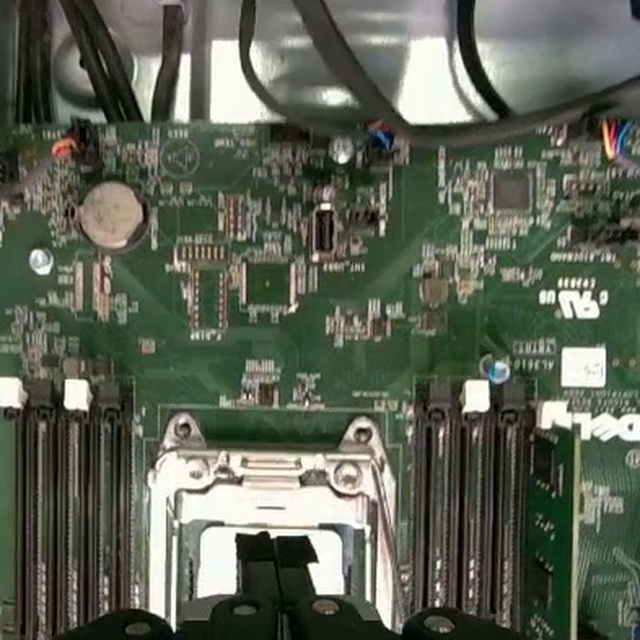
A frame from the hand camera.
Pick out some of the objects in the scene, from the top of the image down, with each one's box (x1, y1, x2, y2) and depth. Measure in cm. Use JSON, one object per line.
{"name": "silver coin cell battery", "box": [78, 181, 147, 252], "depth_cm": 19.8}
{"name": "black memory slot", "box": [427, 383, 461, 607], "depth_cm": 18.3}
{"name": "black memory slot", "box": [98, 384, 134, 611], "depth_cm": 19.9}
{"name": "black memory slot", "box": [493, 384, 531, 629], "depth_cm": 18.2}
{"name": "black memory slot", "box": [410, 409, 436, 612], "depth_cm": 19.5}
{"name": "black memory slot", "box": [78, 412, 104, 624], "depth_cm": 20.3}
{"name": "black memory slot", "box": [54, 412, 88, 632], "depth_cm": 20.0}
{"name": "black memory slot", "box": [456, 414, 490, 616], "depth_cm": 19.4}
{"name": "black memory slot", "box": [44, 414, 67, 637], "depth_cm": 20.2}

